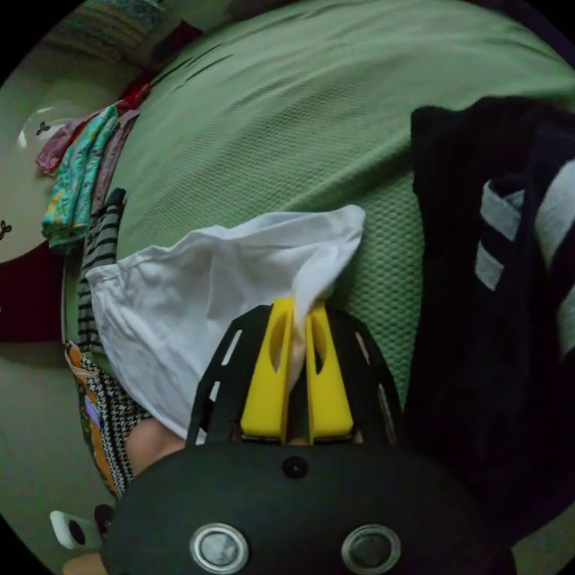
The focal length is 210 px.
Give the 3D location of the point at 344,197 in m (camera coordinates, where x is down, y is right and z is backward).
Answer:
(-0.083, 0.050, -0.180)

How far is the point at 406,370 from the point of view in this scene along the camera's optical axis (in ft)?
0.485

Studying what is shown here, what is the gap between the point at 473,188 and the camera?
0.068 m

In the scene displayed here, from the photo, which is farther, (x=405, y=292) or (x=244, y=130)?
(x=244, y=130)

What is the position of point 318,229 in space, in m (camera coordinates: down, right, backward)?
(-0.050, 0.026, -0.177)

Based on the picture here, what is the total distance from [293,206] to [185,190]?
0.659 feet

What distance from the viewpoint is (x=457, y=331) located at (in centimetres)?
7.5

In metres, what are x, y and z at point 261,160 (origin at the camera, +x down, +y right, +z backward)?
(-0.159, -0.034, -0.239)

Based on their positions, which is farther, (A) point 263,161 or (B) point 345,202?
(A) point 263,161

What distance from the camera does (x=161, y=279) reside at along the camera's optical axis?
284 mm

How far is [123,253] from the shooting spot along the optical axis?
1.201ft

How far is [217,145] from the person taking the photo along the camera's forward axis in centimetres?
27.5

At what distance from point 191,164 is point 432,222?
348mm

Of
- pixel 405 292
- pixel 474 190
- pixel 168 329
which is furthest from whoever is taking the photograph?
pixel 168 329

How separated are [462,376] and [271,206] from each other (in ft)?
0.727

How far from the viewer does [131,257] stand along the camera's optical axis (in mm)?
319

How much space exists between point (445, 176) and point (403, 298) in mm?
99

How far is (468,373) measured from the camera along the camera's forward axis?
0.054m

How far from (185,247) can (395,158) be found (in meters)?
0.249

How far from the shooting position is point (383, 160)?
155 millimetres

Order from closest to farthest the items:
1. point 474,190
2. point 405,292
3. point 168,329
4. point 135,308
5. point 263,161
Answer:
point 474,190 < point 405,292 < point 263,161 < point 168,329 < point 135,308

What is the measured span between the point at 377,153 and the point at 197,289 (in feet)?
0.812

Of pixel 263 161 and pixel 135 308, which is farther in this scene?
pixel 135 308
